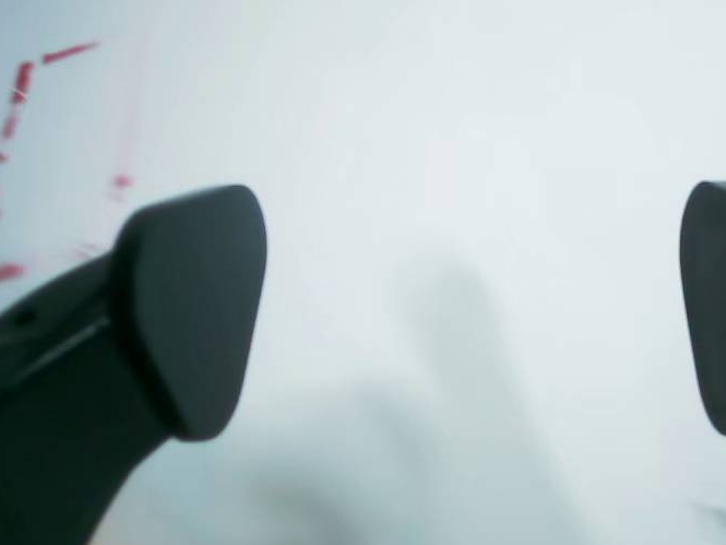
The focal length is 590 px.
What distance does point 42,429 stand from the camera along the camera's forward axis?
7.0 centimetres

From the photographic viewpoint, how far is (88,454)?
75mm

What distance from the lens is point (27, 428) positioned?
0.225 feet

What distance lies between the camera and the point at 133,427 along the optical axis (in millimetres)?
81
